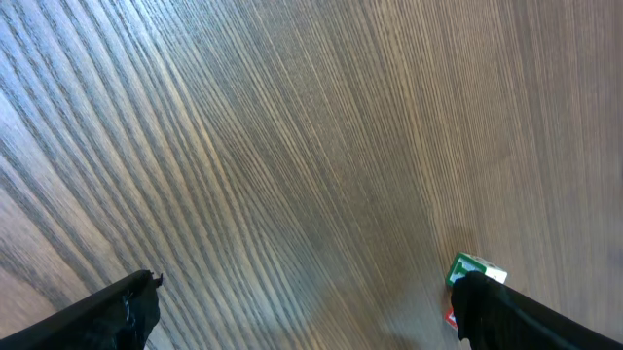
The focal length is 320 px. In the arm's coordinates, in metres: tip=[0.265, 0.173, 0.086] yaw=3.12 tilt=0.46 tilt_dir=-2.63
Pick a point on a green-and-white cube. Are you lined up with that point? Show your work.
Green-and-white cube: at (468, 262)
Spot straight below the gripper: (242, 196)
Error right in the picture ≈ 0.185 m
Error up in the picture ≈ -0.075 m
Picture right, in the arm's axes = (cos(yaw), sin(yaw)) = (cos(3.12), sin(3.12)) = (-1.000, 0.022)
Picture up, in the arm's axes = (-sin(yaw), cos(yaw)) = (-0.022, -1.000)
Move = error right * picture right + error up * picture up = 0.185 * (-1.000, 0.022) + (-0.075) * (-0.022, -1.000) = (-0.183, 0.079) m
New position = tip + move = (0.265, 0.173) + (-0.183, 0.079) = (0.082, 0.252) m
Distance to move = sqrt((-0.183)^2 + 0.079^2) = 0.199 m
Lined up (within 0.02 m)? 0.199 >= 0.02, so no
